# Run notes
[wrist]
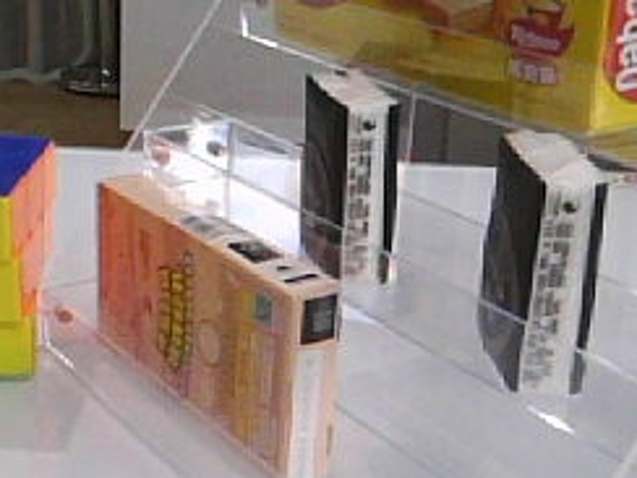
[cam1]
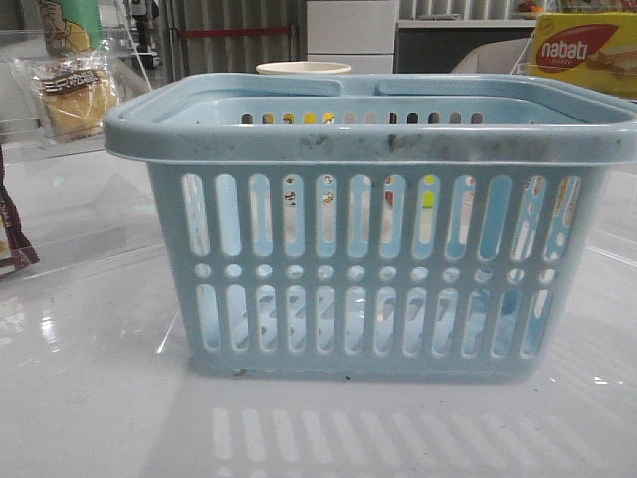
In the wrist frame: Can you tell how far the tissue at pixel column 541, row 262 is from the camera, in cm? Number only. 40.9
